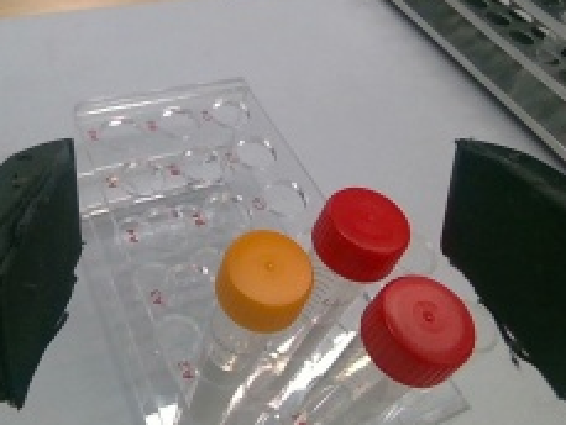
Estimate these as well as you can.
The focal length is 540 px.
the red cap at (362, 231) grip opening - 2.0 cm.
